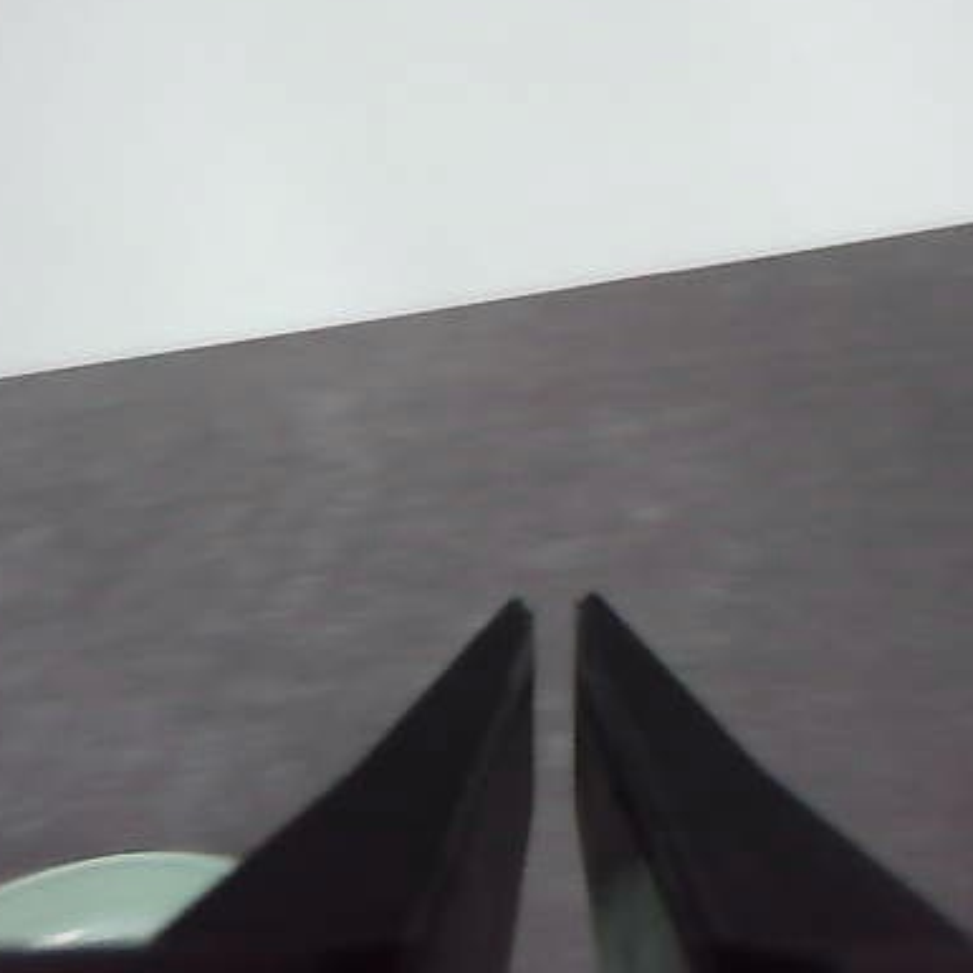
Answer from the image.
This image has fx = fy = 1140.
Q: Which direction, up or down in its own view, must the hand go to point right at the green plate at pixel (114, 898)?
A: down
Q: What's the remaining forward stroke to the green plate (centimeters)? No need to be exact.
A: 16
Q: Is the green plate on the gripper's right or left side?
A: left
